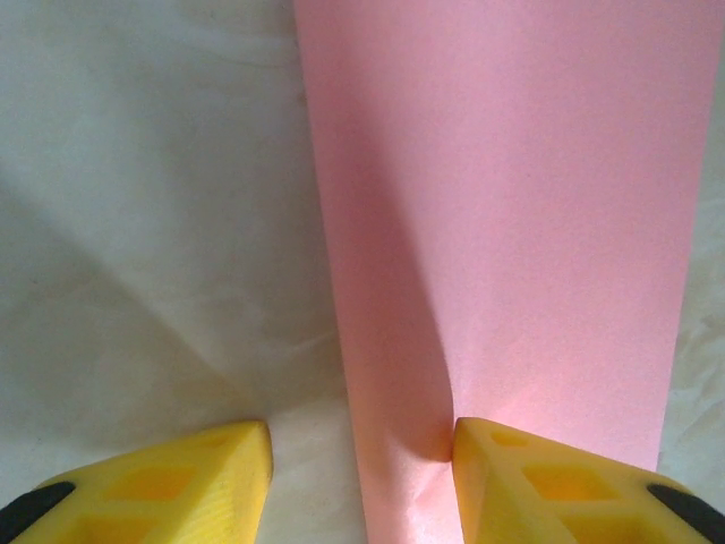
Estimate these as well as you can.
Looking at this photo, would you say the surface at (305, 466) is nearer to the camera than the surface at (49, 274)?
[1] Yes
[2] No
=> [2]
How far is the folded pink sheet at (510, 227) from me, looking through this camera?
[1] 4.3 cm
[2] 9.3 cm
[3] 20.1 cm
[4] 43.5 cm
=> [2]
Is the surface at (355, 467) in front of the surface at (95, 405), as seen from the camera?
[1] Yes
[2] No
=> [2]
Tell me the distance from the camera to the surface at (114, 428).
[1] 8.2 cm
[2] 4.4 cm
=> [1]
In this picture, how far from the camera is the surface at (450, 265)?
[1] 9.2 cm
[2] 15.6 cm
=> [1]
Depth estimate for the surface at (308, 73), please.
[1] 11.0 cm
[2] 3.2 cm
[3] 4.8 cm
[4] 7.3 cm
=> [4]
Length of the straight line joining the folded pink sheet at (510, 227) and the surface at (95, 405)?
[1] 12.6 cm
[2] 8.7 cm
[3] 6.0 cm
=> [2]
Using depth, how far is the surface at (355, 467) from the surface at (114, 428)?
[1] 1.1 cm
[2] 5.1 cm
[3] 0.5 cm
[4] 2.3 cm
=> [2]
